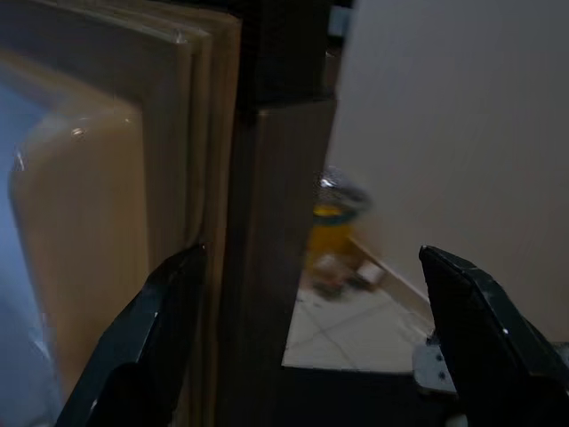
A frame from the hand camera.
Operator: How far from the camera would you say the surface at (71, 313) is?
Robot: 110 mm
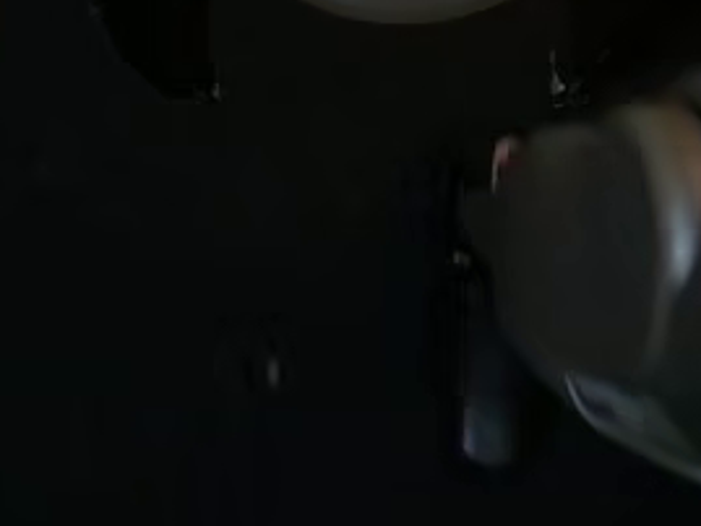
Operator: How far from the camera would you say the surface at (663, 162) is?
Robot: 263 mm
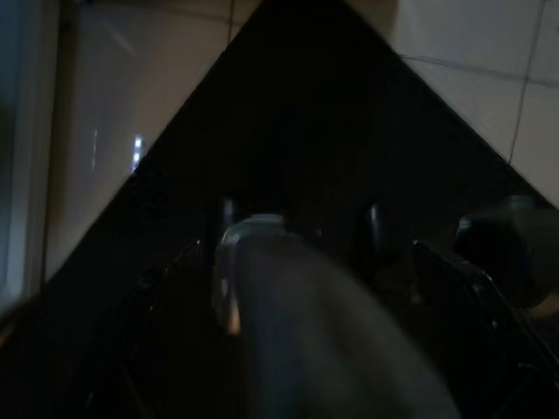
Operator: How far from the camera would you say the surface at (27, 195) is?
Robot: 493 mm
